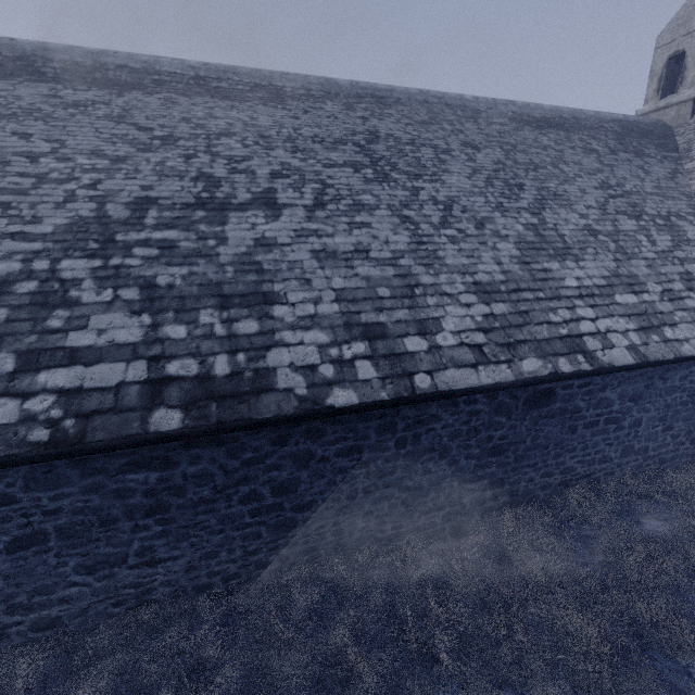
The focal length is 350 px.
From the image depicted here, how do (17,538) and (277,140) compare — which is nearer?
(17,538)

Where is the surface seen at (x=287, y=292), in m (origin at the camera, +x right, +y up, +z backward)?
(-0.89, 0.81, -5.13)

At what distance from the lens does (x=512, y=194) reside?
7.84 meters

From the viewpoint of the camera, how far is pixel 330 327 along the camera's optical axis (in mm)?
4965

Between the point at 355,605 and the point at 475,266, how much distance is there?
557 cm

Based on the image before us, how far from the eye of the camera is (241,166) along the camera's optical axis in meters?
6.66

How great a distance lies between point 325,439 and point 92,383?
9.15ft

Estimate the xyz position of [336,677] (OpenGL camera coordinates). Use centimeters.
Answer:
(-13, -363, -383)

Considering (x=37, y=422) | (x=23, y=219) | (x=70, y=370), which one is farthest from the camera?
(x=23, y=219)

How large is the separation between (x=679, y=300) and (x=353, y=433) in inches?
288

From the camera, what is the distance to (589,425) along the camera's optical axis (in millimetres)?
6156

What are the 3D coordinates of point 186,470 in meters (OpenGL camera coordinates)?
(-1.93, -1.48, -4.17)

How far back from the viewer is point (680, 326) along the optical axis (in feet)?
21.6

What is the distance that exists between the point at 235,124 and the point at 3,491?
7.50 meters

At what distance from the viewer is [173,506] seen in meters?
4.23

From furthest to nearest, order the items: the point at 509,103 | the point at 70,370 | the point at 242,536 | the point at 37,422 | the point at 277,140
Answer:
the point at 509,103 → the point at 277,140 → the point at 242,536 → the point at 70,370 → the point at 37,422

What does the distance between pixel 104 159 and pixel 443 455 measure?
7.61 m

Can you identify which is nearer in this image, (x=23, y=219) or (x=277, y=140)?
(x=23, y=219)

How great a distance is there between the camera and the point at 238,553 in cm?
468

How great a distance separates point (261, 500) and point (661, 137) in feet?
54.2

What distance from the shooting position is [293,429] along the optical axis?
14.6 ft

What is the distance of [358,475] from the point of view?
494 centimetres
